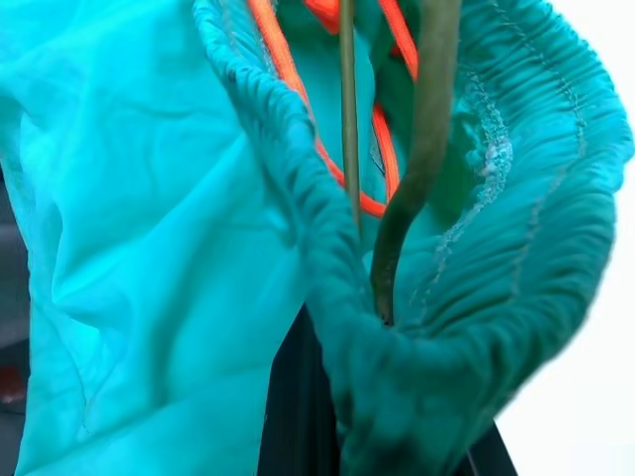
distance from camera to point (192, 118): 11.9 cm.
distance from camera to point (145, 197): 11.9 cm.
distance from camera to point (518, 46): 8.9 cm.
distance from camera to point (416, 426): 6.1 cm.
